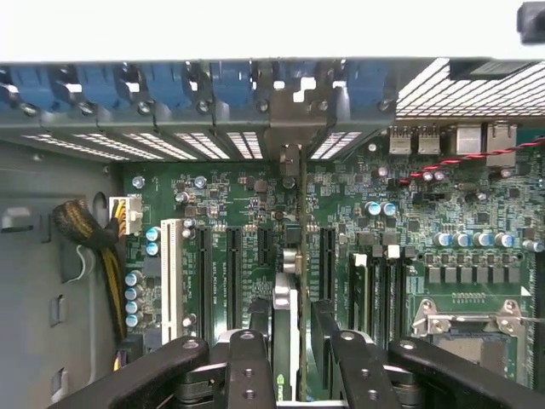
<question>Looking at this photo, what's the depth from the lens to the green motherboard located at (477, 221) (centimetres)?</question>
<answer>22.2 cm</answer>
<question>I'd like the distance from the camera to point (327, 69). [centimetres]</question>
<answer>11.0 cm</answer>
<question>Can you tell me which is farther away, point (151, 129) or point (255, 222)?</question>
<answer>point (255, 222)</answer>
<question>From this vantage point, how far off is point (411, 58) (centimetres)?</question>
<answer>7.3 cm</answer>
